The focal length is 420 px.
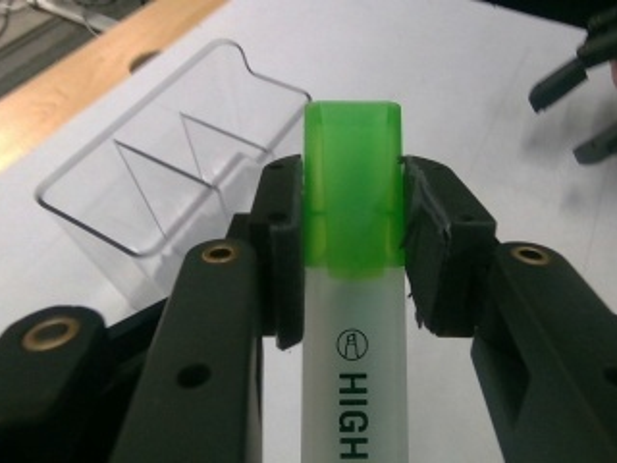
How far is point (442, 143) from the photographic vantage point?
32.8cm

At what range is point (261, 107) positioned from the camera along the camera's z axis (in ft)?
0.82

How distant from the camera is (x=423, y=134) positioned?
334mm

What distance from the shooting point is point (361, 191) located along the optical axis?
9.0cm

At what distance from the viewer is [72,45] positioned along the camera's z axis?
1530mm

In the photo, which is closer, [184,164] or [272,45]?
[184,164]

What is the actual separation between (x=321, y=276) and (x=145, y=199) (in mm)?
170

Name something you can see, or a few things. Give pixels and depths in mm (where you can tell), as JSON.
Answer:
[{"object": "clear plastic organizer", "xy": [160, 164]}, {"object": "highlighter", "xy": [353, 290], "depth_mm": 90}]

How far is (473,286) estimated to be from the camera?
7.8 cm

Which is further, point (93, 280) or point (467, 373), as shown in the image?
point (93, 280)

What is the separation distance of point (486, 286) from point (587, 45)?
0.30 meters

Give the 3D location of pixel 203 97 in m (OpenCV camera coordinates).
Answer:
(-0.059, -0.076, 0.240)

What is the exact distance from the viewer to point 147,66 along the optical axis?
38.9cm

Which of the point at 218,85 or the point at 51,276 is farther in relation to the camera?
the point at 51,276

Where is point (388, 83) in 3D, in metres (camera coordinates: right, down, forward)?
(0.072, -0.132, 0.370)

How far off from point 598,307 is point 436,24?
440 millimetres

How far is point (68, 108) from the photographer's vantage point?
0.38 metres

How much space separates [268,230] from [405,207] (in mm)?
34
